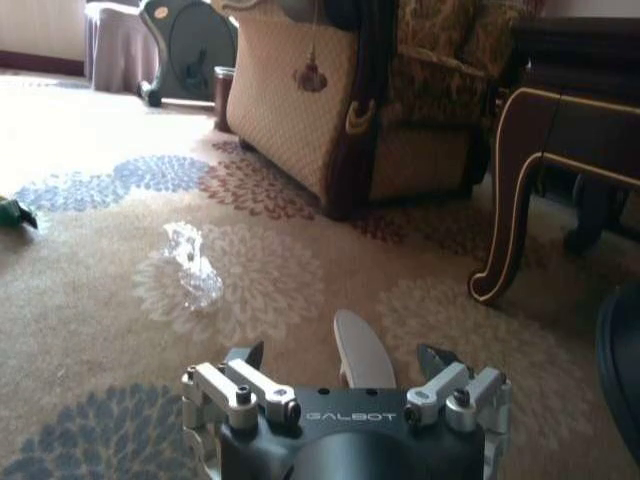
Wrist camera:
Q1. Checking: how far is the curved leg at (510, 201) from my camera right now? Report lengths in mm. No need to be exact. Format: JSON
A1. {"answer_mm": 771}

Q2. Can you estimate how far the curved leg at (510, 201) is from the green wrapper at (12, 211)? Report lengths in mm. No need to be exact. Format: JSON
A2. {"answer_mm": 1159}

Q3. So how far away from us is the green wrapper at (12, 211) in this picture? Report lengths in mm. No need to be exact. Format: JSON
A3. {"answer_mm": 738}

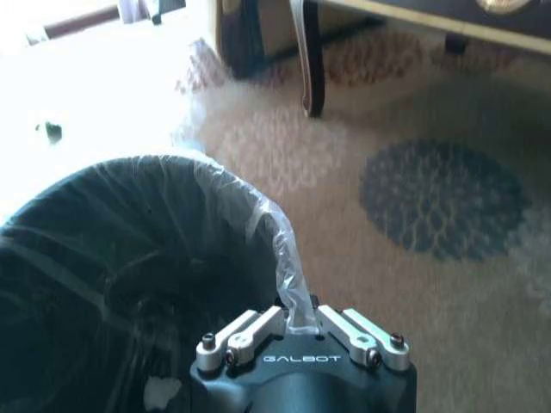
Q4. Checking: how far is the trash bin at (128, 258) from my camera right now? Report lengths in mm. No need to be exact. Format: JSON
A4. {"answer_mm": 242}

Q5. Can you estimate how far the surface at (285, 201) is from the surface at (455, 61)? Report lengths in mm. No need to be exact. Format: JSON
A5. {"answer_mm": 859}

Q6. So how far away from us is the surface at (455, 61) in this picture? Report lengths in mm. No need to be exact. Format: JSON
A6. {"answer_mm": 1080}

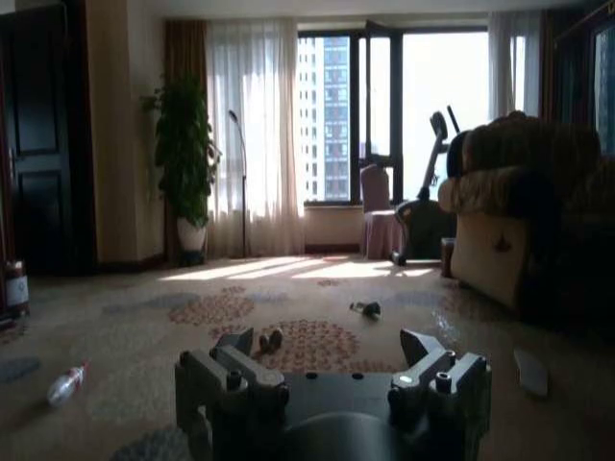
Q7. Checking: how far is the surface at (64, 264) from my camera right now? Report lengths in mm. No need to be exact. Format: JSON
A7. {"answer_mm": 3207}

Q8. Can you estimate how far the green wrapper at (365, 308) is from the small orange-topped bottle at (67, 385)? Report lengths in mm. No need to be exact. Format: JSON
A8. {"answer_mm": 1453}

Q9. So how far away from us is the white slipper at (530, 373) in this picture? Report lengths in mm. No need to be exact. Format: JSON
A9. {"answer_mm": 1179}

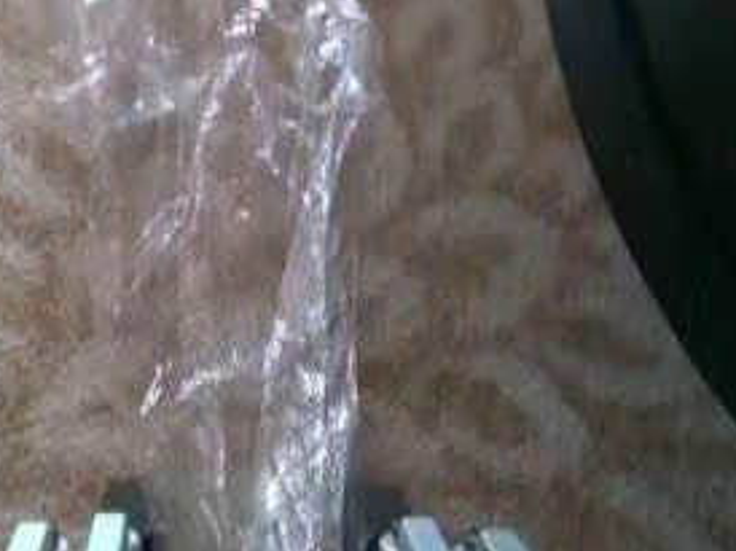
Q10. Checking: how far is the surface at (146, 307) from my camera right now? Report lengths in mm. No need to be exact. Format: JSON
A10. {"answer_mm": 240}

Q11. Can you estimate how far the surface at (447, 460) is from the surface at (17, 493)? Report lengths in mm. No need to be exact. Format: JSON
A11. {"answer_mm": 119}

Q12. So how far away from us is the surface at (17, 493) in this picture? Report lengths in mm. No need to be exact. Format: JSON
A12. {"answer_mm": 203}

